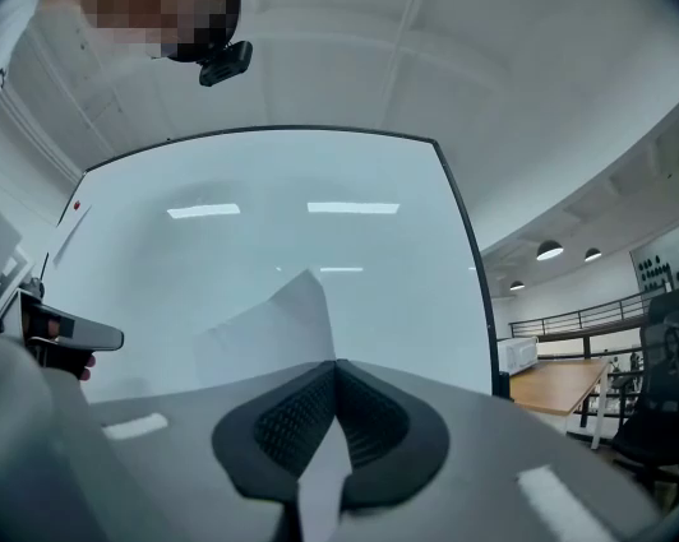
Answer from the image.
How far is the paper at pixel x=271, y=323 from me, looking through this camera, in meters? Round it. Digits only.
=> 0.25
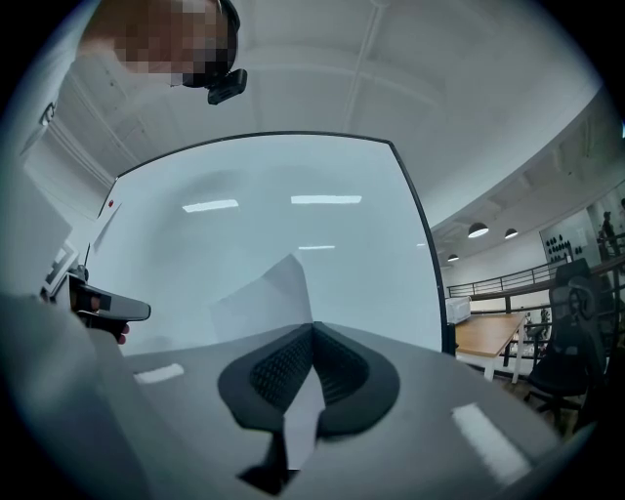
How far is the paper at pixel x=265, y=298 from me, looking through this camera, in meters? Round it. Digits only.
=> 0.23
